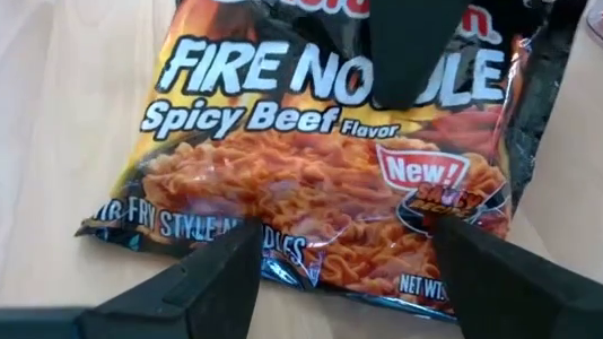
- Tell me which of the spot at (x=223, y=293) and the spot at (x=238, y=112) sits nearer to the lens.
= spot at (x=223, y=293)
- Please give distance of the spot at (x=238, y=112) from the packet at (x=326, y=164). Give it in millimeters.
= 31
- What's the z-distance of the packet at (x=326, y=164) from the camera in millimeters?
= 103
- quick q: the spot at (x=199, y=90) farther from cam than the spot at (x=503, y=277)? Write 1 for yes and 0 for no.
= 1
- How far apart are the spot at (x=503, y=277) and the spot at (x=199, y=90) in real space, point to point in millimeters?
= 95
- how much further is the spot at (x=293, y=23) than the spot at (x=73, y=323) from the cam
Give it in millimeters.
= 75
